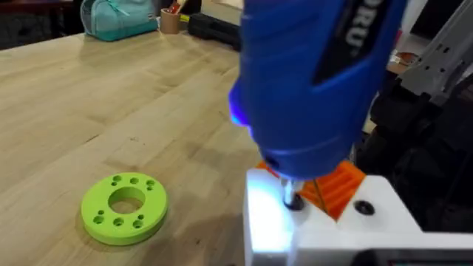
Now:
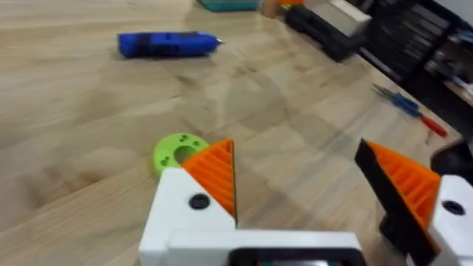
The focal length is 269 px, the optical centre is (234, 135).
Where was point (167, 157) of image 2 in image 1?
[101, 211]
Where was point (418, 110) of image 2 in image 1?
hidden
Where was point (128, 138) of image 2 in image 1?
[42, 207]
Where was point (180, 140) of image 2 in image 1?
[112, 183]
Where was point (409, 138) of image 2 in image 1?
hidden
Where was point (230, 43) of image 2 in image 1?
[139, 66]
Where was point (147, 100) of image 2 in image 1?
[55, 153]
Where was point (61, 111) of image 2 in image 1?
out of view
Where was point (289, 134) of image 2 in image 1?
[234, 134]
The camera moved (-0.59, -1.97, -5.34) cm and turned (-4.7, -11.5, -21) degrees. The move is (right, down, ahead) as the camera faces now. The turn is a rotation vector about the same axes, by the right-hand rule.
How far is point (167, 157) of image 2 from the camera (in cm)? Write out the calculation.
In image 1: (101, 211)
Lens distortion: small
Corrected for the turn = (101, 211) rotated by (4.7, 11.5, 21) degrees = (151, 145)
Disparity in x = 151 - 167 = -16 px
Pixels from centre = 151 - 234 = -83 px
Depth = (focal length * move right - pixels from centre * move ahead) / disparity = (269 * (-0.59) - (-83) * (-5.34)) / (-16) = (-158.71 - 443.22) / (-16) = -601.93 / (-16) = 37.6 cm
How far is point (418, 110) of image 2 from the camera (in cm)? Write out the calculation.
In image 1: hidden, so can't triangulate
Depth by eye ~ 77.2 cm
